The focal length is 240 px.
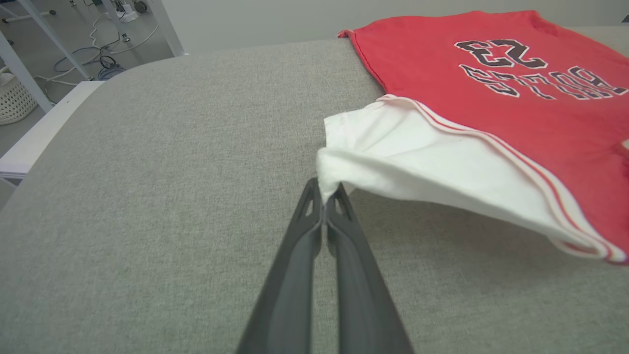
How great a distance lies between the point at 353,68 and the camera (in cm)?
27.3

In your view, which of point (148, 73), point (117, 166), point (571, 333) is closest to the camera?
point (571, 333)

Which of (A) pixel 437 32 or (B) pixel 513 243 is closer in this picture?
(B) pixel 513 243

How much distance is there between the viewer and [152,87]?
11.30 inches

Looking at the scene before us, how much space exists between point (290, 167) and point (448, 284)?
5.20 inches

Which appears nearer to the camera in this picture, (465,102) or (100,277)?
(100,277)

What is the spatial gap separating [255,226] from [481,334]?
0.148 metres

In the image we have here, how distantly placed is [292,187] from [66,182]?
8.24 inches

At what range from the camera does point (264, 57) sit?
0.308 m

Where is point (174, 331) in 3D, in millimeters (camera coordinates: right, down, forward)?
(-80, 93, 134)

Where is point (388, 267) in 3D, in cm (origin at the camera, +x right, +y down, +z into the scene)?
(4.6, 6.0, 14.7)

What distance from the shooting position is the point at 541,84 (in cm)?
23.7

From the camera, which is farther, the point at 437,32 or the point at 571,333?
the point at 437,32

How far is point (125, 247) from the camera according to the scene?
16.4cm

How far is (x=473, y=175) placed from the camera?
15.0cm

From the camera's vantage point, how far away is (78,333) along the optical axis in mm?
134

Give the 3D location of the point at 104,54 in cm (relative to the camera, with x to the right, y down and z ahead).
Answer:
(-103.8, -57.5, 114.6)

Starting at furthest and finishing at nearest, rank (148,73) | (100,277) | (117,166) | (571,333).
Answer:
1. (148,73)
2. (117,166)
3. (100,277)
4. (571,333)

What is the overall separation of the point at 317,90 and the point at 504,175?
0.177m

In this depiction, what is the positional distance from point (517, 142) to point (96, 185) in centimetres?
34.6

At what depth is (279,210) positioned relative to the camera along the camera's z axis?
0.172m

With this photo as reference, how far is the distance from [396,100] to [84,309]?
0.271m

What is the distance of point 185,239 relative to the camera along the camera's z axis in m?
0.164
